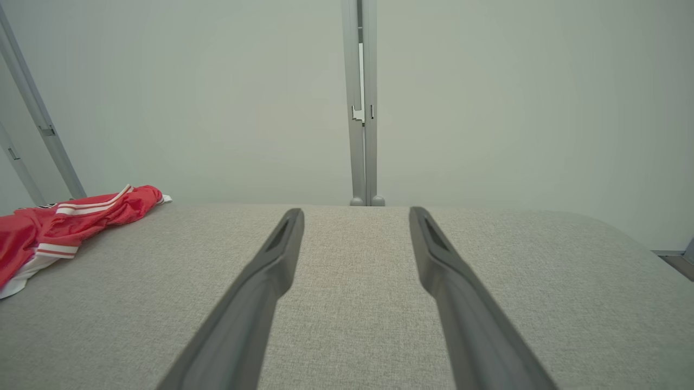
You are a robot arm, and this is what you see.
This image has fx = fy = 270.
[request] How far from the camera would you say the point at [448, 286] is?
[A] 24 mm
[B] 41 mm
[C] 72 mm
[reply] [C]
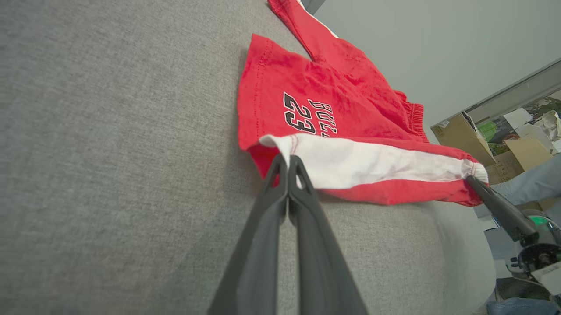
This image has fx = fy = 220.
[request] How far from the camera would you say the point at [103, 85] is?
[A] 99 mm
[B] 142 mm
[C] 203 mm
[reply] [A]
